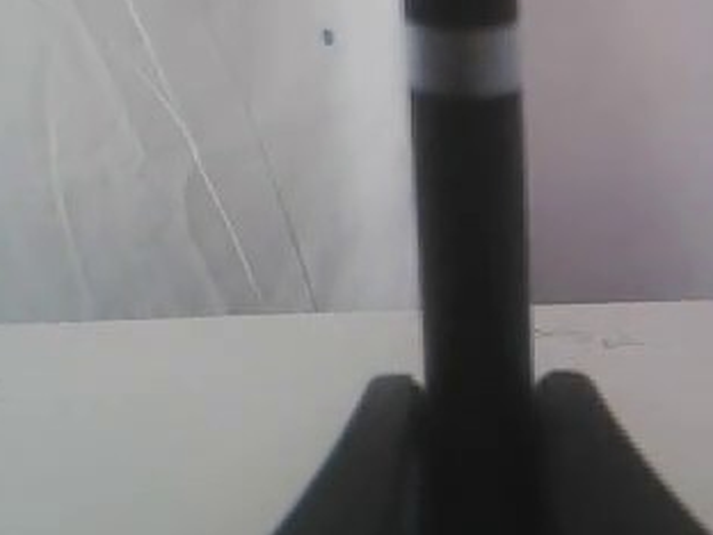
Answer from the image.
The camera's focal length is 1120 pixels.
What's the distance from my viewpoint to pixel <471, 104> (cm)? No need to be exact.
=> 9
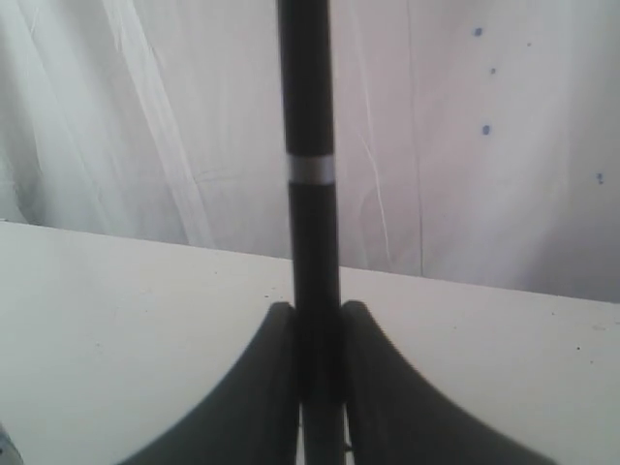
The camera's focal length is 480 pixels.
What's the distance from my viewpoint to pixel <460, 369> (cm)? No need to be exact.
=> 41
